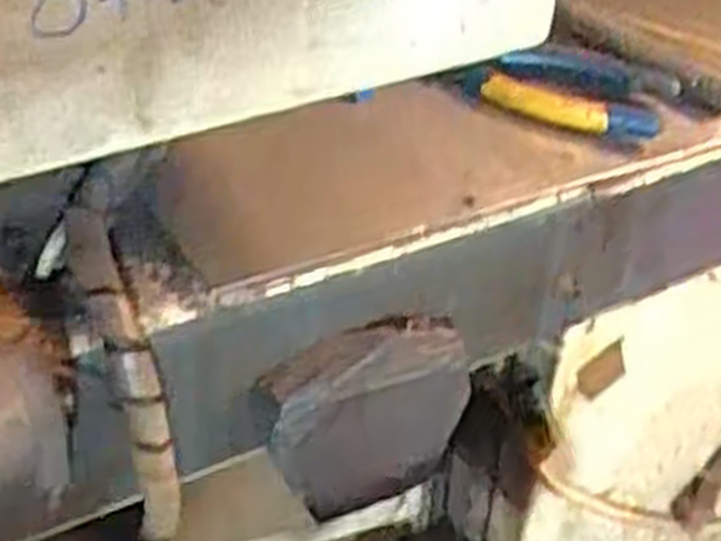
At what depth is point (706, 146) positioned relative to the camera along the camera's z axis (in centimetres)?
52.8

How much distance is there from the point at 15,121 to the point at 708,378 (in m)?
0.447

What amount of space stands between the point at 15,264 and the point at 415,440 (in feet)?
0.579

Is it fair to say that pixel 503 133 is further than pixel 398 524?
No

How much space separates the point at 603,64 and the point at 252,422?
23.2cm

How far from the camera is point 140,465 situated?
41.1 cm

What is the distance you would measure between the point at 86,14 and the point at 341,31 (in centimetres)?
8.5

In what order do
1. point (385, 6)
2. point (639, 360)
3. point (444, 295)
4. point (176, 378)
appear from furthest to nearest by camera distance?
point (639, 360) > point (444, 295) > point (176, 378) > point (385, 6)

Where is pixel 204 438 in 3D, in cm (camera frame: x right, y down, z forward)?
(-6.2, 6.6, 45.3)

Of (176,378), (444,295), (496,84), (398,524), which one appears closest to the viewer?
(176,378)

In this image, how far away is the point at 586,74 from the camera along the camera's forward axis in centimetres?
53.2

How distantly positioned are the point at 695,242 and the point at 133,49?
330 mm

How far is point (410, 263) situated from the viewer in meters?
0.458

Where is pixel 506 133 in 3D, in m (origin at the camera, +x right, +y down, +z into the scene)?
(0.064, -0.060, 0.512)

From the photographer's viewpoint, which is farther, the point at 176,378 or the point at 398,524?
the point at 398,524

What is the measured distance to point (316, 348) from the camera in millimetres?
454

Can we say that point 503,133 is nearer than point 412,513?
Yes

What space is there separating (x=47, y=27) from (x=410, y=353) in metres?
0.207

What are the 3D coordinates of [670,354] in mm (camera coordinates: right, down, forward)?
(161, 44, 606)

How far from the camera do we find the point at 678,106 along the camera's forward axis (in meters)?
0.529

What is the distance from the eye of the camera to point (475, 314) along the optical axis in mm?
498

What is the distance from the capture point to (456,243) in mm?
467

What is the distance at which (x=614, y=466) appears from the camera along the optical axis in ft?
2.083
